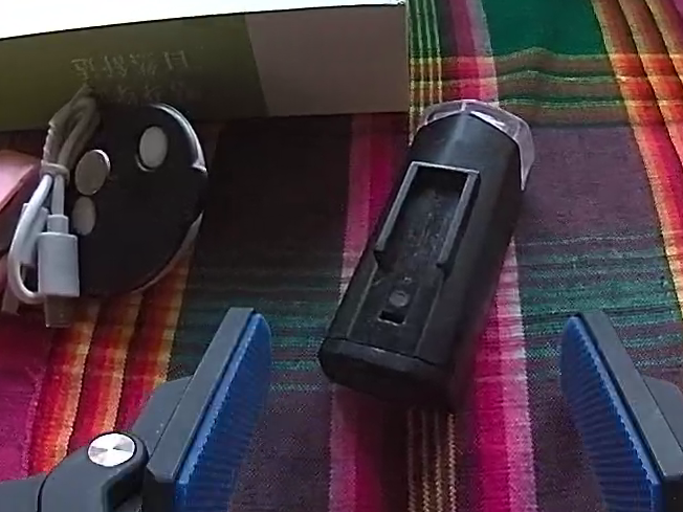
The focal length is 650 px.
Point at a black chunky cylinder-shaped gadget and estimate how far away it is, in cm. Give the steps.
Pixel: (426, 254)
Opposite edges: (375, 230), (498, 271)
Span in pixels = √((498 - 375)² + (271 - 230)²) = 130 px
True span ≈ 2.6 cm
Depth = focal length × true span / span in pixels = 650 × 2.6 / 130 = 13.0 cm
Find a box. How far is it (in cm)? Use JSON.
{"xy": [81, 71], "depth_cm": 15.5}
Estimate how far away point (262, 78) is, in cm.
16.1
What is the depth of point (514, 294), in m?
0.139
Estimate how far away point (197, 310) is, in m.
0.138
